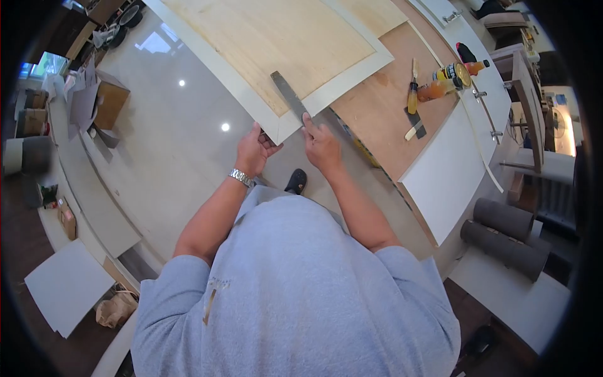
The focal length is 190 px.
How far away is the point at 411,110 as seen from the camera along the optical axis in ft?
1.643

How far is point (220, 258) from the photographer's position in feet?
0.815

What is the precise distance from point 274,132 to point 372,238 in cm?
33.4

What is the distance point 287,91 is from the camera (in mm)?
434

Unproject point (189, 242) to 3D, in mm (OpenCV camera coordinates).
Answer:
(-188, 94, 303)

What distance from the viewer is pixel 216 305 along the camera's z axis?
16.9 centimetres

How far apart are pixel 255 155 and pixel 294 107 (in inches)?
6.14

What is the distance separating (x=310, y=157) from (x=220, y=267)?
0.313 m

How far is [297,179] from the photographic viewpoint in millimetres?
1254

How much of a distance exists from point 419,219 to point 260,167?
559 mm

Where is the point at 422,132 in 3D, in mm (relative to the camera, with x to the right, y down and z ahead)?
(432, -196, 526)

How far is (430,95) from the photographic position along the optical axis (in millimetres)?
439

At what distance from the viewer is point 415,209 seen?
1.836ft

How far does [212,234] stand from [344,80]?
0.490 m

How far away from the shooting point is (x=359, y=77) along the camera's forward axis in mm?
450

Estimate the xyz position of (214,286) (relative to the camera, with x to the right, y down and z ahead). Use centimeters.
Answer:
(-9.4, 11.3, 19.3)

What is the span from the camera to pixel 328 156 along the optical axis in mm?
420

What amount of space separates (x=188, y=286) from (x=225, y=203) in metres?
0.193
